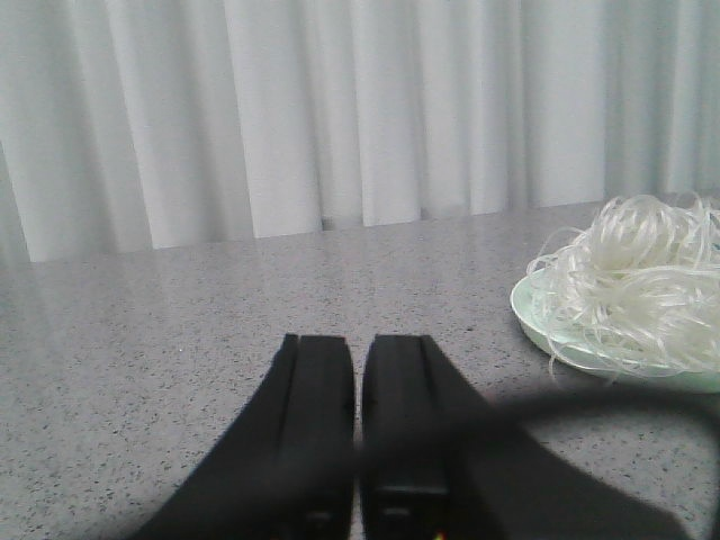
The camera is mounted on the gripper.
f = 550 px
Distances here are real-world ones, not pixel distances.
**Question:** Between the spot at pixel (21,97) and the spot at pixel (164,144), how far is it? No need to be exact.
**Answer:** 17 centimetres

**Question:** At what distance from the camera does the spot at pixel (21,97) appear? No need to be exact.
**Answer:** 67 centimetres

**Question:** i need the depth for the spot at pixel (54,276)
No need to be exact.
**Answer:** 65 centimetres

**Question:** How far away from the viewer does the spot at pixel (259,152) sit? No need to be exact.
**Answer:** 69 centimetres

**Question:** If I'm looking through this camera, how far away is the spot at pixel (485,133)? No need to be exact.
**Answer:** 70 centimetres

**Question:** does the spot at pixel (134,153) sit further than 140 centimetres away from the lens
Write 1 for yes and 0 for no.
**Answer:** 0

